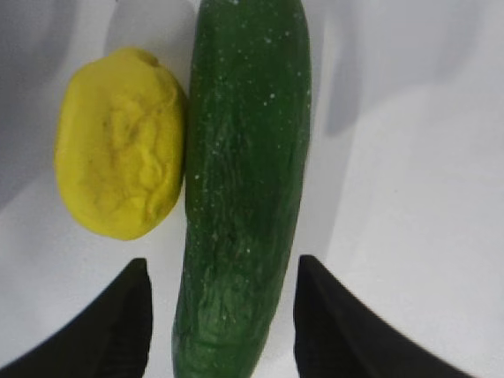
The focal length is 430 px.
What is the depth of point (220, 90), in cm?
13.3
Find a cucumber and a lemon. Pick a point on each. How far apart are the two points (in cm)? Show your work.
Cucumber: at (243, 203), depth ~ 14.0 cm
Lemon: at (121, 169), depth ~ 14.2 cm
Difference in the image plane ~ 4.1 cm
Depth difference = 14.2 - 14.0 = 0.2 cm
Straight-line distance = sqrt(difference in the image plane**2 + depth difference**2) = sqrt(4.1**2 + 0.2**2) = 4.1 cm
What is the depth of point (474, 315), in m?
0.17
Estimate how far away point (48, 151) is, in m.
0.20
